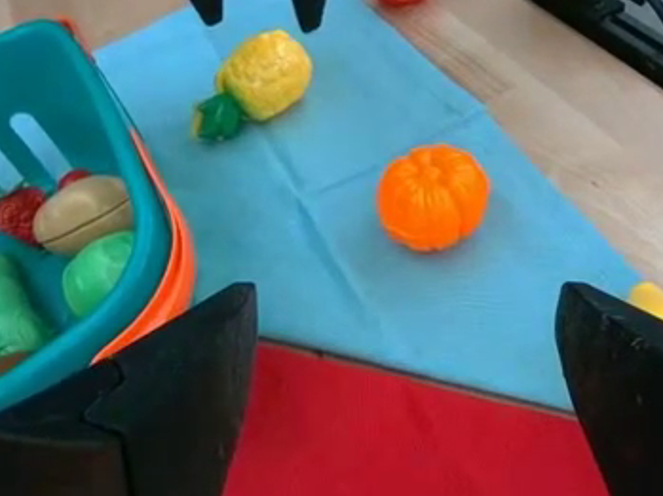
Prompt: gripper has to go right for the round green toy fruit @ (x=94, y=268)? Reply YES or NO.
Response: NO

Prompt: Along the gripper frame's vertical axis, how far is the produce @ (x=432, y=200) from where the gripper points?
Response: Down 3.4 cm

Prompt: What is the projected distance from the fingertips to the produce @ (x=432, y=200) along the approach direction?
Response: 16.1 cm

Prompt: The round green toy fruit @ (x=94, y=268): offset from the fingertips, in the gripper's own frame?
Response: Left 12.5 cm, down 6.1 cm and forward 14.6 cm

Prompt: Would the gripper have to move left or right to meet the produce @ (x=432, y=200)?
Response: Right

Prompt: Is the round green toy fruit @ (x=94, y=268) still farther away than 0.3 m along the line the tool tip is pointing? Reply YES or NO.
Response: NO

